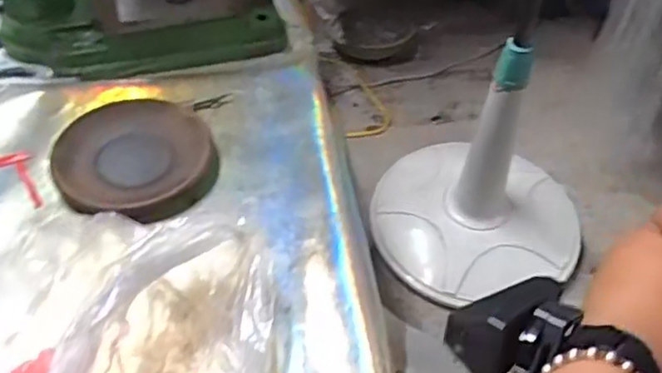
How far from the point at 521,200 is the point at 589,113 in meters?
0.217

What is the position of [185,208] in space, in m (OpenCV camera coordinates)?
(-0.103, 0.016, 0.430)

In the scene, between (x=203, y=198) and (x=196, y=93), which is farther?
(x=196, y=93)

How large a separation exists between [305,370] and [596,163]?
3.185 ft

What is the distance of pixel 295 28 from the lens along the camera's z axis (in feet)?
2.075

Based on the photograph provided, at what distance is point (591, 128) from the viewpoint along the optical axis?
3.709ft

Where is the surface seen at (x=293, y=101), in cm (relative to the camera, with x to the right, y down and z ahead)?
(-3.1, -7.1, 51.2)

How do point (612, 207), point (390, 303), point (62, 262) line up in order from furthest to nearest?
1. point (612, 207)
2. point (390, 303)
3. point (62, 262)

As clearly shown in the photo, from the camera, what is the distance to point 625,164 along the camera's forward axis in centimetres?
114.9

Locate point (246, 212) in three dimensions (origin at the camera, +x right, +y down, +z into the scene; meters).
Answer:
(-0.061, 0.019, 0.435)

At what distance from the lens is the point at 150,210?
421 mm

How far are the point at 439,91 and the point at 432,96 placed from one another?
34mm

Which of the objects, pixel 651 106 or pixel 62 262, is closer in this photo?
pixel 62 262

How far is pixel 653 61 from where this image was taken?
1.055 meters

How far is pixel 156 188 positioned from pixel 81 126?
8.4 cm

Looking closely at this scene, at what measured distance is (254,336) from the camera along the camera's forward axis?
341 millimetres

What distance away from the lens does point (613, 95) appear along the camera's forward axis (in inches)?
43.69

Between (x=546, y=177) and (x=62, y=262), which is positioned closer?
(x=62, y=262)

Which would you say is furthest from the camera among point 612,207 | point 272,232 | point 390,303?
point 612,207

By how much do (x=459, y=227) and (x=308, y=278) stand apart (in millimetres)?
683

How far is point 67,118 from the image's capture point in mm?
487

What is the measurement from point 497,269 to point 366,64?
0.636m

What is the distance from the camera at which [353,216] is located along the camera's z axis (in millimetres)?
445
